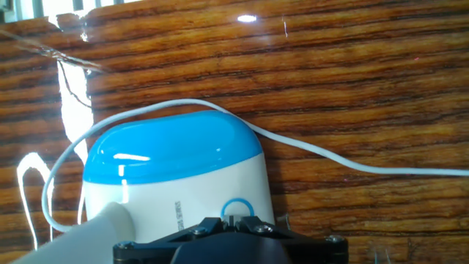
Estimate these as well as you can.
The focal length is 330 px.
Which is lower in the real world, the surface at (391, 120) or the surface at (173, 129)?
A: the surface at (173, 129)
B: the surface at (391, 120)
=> B
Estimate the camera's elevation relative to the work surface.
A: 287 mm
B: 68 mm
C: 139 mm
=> A
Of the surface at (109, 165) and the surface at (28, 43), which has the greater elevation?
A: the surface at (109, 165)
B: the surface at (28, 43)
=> A
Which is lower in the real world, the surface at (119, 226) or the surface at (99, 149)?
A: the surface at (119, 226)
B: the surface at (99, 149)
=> B
